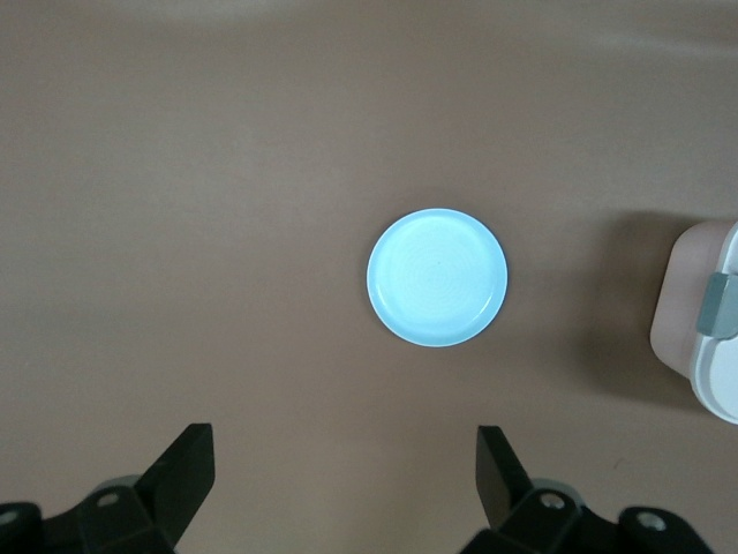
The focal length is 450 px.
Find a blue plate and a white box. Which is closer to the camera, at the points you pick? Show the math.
Blue plate: pixel (438, 276), depth ≈ 61.1 cm
White box: pixel (703, 339), depth ≈ 45.6 cm
Compare the depths: 45.6 < 61.1
Closer to the camera: white box
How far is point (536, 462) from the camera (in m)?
0.640
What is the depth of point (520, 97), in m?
0.579
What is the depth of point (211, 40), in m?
0.595
